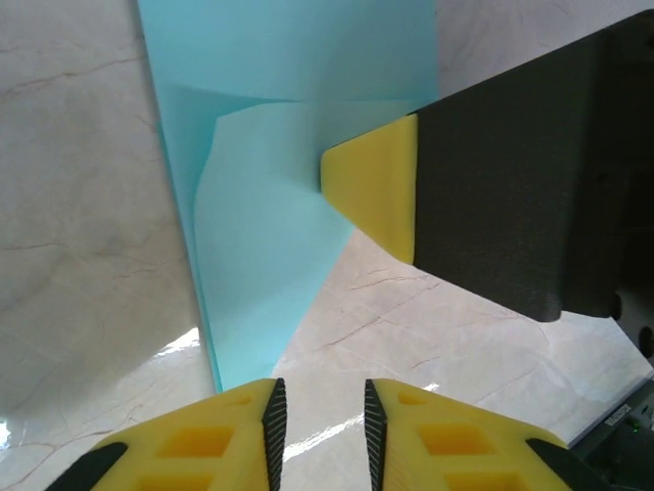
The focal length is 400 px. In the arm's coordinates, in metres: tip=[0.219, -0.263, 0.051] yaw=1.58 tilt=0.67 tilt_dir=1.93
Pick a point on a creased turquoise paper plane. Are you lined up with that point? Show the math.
Creased turquoise paper plane: at (267, 82)
Going straight down, the gripper lands at: (251, 341)
Offset right in the picture ≈ 0.008 m
Offset up in the picture ≈ 0.074 m
Picture right, in the arm's axes = (cos(yaw), sin(yaw)) = (cos(1.58), sin(1.58)) = (-0.009, 1.000)
Picture up, in the arm's axes = (-sin(yaw), cos(yaw)) = (-1.000, -0.009)
Move = offset right × picture right + offset up × picture up = 0.008 × (-0.009, 1.000) + 0.074 × (-1.000, -0.009) = (-0.074, 0.007) m
Goal = tip + move = (0.219, -0.263) + (-0.074, 0.007) = (0.145, -0.256) m
Distance to move = √((-0.074)² + 0.007²) = 0.074 m
Lined up (within 0.02 m)? 0.074 ≥ 0.02, so no
